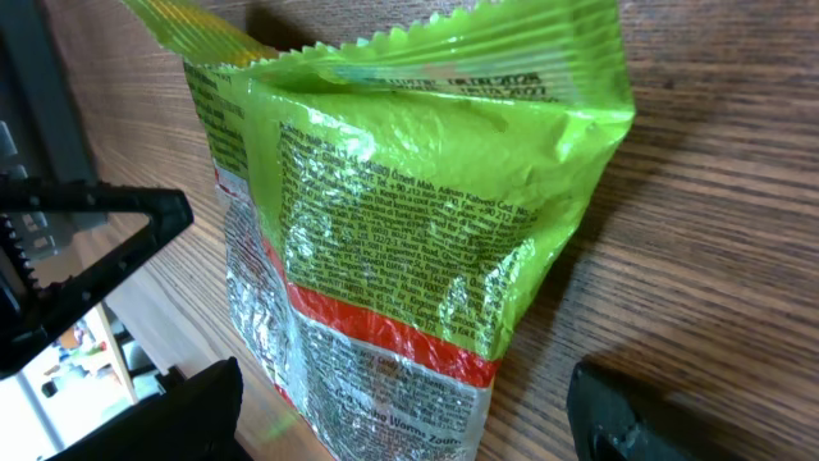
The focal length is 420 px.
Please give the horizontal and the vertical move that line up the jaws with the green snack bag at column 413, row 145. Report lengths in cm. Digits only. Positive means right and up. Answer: (+0.2, +5.3)
